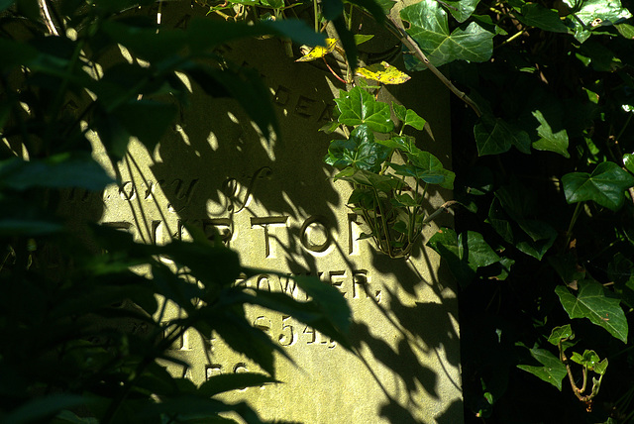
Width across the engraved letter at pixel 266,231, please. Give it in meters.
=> ~0.042 meters
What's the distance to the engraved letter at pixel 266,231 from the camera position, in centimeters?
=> ~109.7 centimeters
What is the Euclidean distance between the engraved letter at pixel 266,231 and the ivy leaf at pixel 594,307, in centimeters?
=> ~40.3 centimeters
